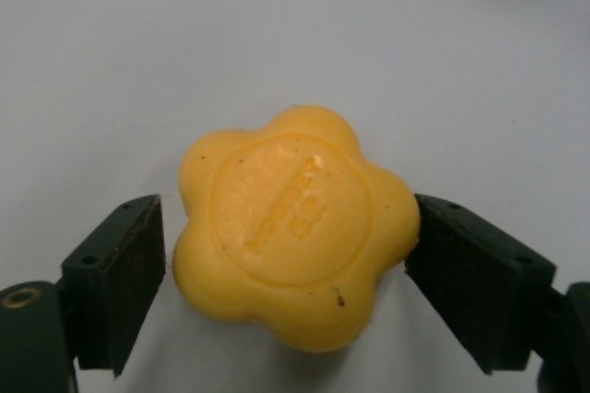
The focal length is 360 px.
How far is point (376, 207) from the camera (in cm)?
8.5
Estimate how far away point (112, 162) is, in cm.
12.9
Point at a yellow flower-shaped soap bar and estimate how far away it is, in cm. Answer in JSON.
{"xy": [302, 228], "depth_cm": 8.3}
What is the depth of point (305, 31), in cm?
14.1
